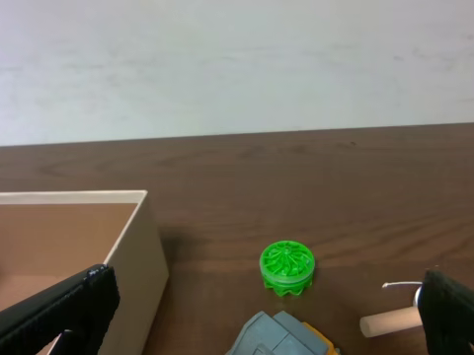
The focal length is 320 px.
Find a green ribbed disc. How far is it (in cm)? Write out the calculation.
Pixel: (287, 259)
Edges: (261, 268), (313, 268)
Apparent size = 313 - 261 = 52 px
Real size ≈ 4.7 cm
Depth = focal length * real size / apparent size = 320 * 4.7 / 52 = 28.9 cm
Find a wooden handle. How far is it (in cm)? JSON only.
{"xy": [395, 320], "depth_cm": 25.3}
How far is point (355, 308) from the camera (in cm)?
28.1
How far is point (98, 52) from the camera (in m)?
0.530
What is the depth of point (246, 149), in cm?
55.9
